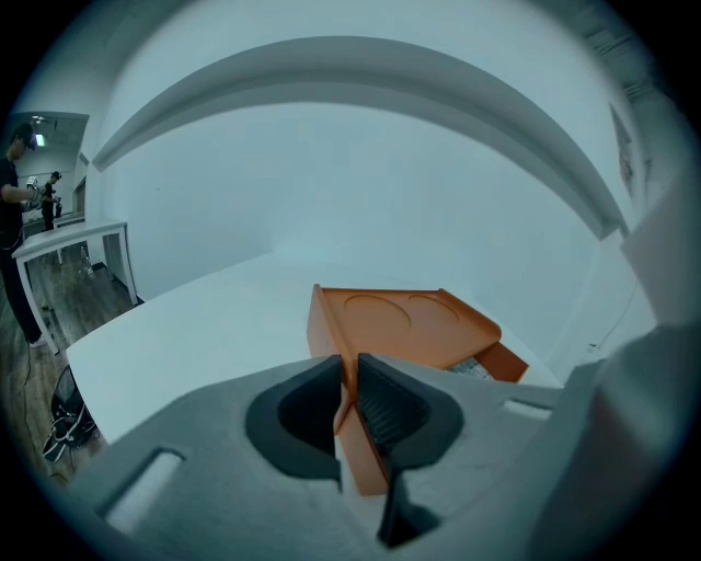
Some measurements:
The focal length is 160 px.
**need distance the spot at pixel (366, 403) to the spot at pixel (315, 296)
A. 0.116 m B. 0.016 m C. 0.031 m D. 0.060 m**
A. 0.116 m

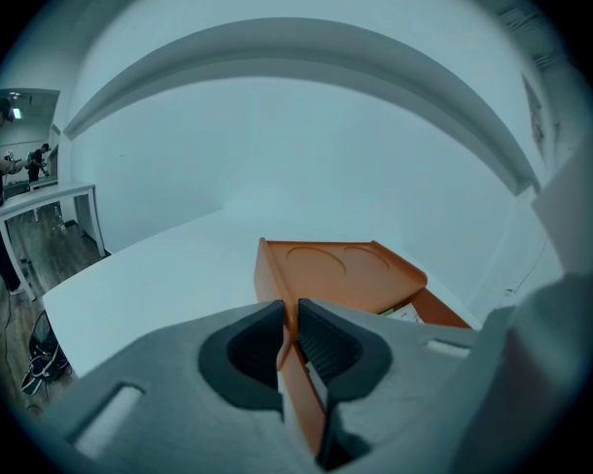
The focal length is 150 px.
**need distance the spot at pixel (346, 217) to the spot at pixel (247, 268)
A. 0.652 m B. 1.042 m C. 1.665 m D. 0.408 m**
D. 0.408 m

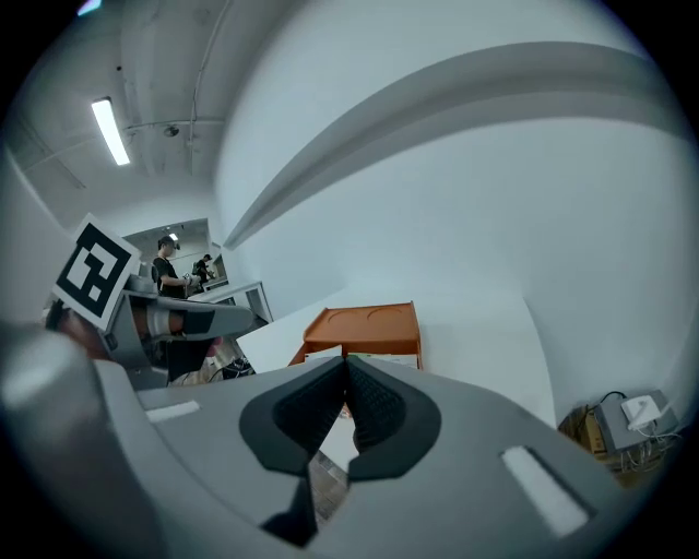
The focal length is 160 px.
**need distance the spot at pixel (442, 145) to the spot at pixel (239, 313)
A. 0.686 m B. 2.919 m C. 6.021 m D. 1.415 m**
A. 0.686 m

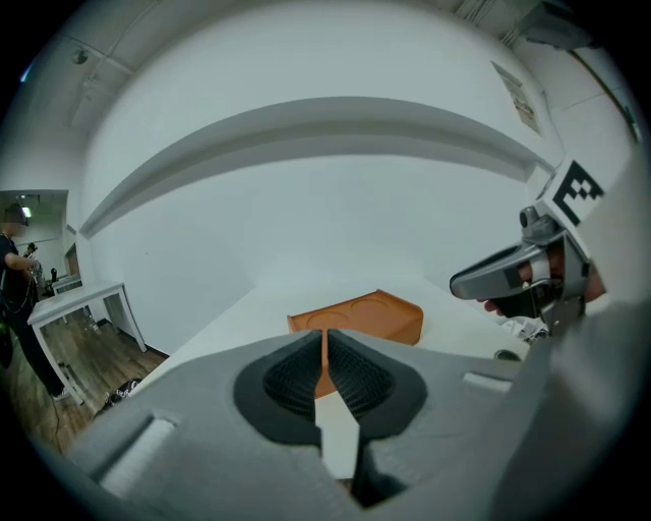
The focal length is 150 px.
**need distance the spot at pixel (412, 299) to the spot at pixel (442, 235)
A. 0.118 m B. 0.367 m C. 0.208 m D. 0.648 m**
B. 0.367 m

